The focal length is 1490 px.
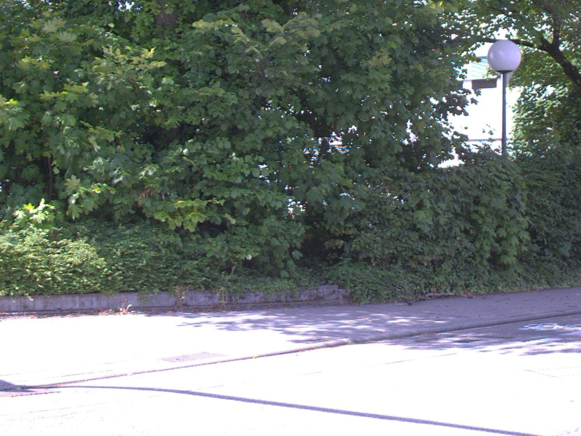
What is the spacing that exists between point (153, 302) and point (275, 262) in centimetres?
202

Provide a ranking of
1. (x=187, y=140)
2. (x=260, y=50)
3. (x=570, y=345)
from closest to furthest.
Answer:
(x=570, y=345), (x=260, y=50), (x=187, y=140)

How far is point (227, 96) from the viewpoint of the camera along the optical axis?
62.9 ft

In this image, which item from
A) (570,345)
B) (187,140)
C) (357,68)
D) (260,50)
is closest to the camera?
(570,345)

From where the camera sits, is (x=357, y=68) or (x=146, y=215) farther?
(x=357, y=68)

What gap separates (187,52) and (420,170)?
3.62m

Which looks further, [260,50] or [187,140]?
[187,140]

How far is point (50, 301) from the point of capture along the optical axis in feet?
58.6

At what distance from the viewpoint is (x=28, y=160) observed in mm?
19297

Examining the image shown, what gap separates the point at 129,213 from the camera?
731 inches

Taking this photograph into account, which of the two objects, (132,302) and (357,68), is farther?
(357,68)

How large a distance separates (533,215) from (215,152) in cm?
571

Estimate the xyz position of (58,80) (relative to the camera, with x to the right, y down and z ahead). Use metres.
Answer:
(-2.92, -1.72, 18.70)

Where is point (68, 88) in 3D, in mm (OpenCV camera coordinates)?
(-2889, -1671, 19288)

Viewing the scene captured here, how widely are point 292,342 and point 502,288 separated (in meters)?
7.18

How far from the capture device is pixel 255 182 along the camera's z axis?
63.5 feet

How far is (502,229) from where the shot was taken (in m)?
22.1

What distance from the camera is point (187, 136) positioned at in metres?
20.3

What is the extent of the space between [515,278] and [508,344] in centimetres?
727

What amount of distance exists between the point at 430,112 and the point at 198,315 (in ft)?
15.2

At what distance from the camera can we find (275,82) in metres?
19.0

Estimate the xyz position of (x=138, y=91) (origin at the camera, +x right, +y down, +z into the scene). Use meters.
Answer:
(-1.92, -1.59, 18.77)

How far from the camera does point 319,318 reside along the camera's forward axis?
17.8 metres
